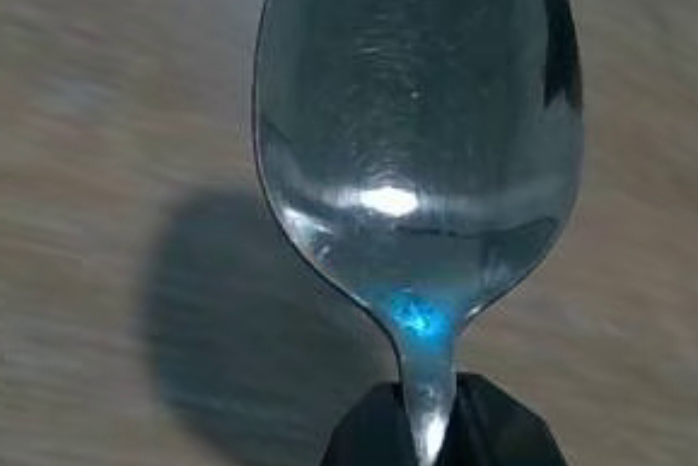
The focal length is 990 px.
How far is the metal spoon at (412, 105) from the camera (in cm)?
12.1
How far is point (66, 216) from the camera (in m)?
0.158
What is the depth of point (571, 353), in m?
0.162
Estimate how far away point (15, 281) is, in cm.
14.8
